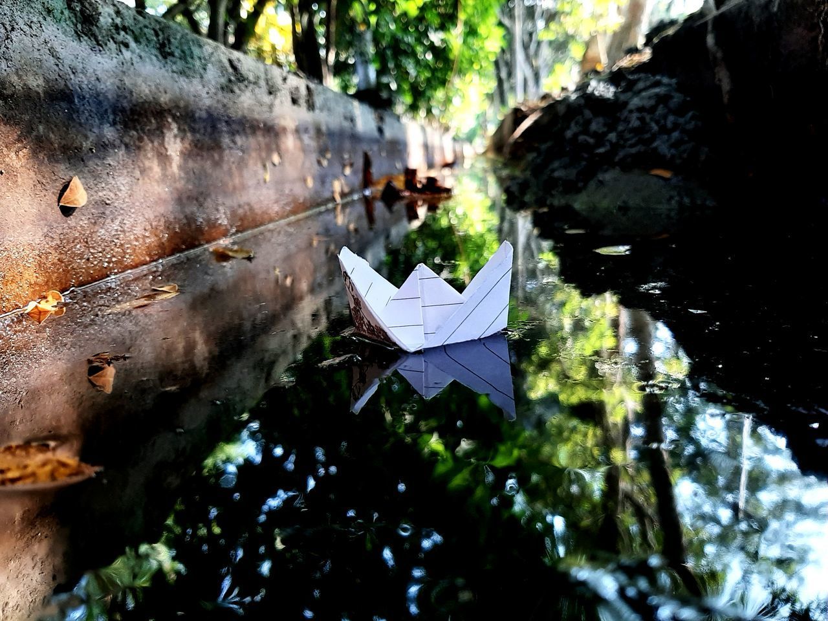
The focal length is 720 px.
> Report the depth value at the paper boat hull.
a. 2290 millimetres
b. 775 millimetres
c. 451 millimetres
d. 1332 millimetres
c
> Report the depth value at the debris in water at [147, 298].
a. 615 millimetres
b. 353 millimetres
a
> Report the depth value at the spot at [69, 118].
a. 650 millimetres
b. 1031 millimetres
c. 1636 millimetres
a
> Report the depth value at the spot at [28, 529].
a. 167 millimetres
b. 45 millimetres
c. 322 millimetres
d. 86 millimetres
c
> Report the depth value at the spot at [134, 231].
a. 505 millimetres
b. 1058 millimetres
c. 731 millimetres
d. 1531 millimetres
c
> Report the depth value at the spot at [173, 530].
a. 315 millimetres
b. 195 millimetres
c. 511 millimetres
a
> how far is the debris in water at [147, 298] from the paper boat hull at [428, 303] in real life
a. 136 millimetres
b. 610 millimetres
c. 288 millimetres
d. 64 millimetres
c
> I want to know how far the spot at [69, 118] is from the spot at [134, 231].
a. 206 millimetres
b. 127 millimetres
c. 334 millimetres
b
